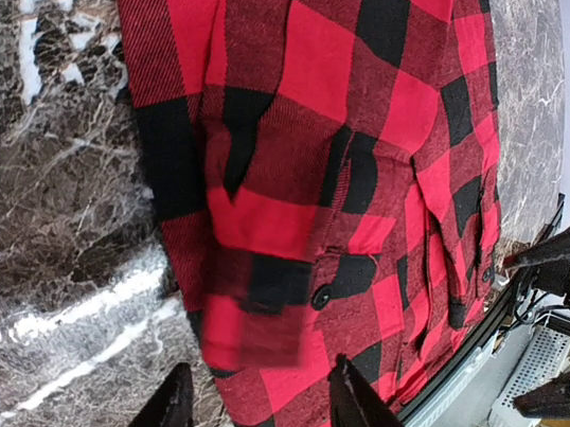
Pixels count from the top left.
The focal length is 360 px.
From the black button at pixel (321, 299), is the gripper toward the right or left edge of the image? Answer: left
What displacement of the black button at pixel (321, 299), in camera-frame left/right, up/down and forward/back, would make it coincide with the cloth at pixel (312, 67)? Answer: 1 cm to the left, 9 cm up and 3 cm back
